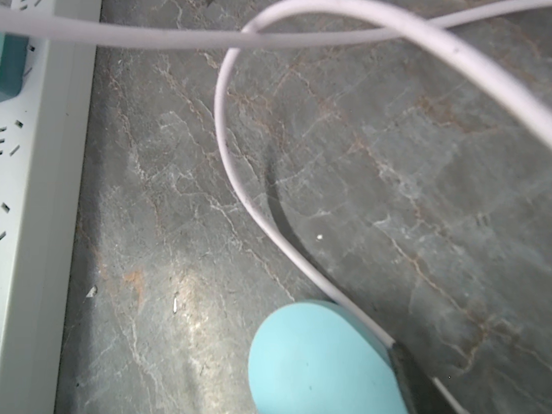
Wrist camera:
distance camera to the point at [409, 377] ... 8.8 cm
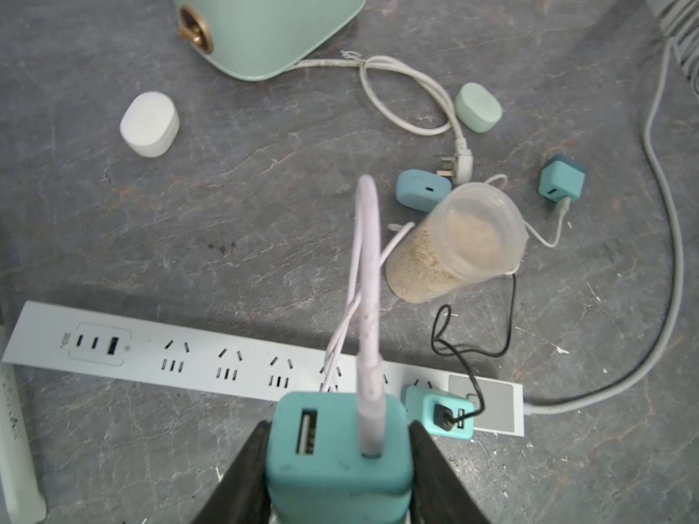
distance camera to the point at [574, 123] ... 43.4 cm
